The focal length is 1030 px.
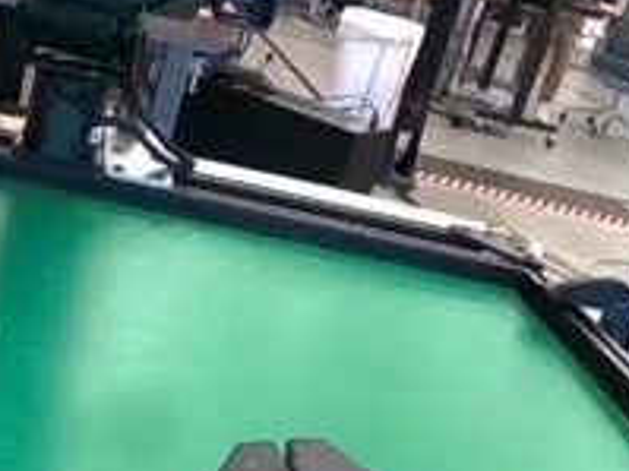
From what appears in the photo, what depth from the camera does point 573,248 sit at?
162.43 inches

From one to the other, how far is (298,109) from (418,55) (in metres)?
1.71

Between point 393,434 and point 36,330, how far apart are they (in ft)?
0.61

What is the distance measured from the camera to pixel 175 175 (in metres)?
0.79

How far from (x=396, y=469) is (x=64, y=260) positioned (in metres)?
0.24

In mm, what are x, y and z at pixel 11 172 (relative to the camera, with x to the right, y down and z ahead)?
(-217, -46, 713)

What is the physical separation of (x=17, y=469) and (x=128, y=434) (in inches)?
2.46

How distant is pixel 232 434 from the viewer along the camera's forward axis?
46.0 cm

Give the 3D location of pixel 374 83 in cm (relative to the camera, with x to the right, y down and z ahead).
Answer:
(22.2, -60.4, 426.3)

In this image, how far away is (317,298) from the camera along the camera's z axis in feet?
2.17

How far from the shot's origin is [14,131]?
770 mm

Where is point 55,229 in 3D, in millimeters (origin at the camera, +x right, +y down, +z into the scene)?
(-166, -4, 641)

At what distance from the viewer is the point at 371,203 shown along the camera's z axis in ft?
2.86

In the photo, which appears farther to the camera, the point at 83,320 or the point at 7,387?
the point at 83,320

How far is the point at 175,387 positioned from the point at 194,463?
0.221 feet

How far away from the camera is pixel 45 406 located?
434 mm

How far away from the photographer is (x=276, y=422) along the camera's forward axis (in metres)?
0.49

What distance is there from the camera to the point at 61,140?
0.73 metres

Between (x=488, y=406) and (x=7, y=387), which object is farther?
(x=488, y=406)

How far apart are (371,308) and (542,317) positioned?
0.14 meters
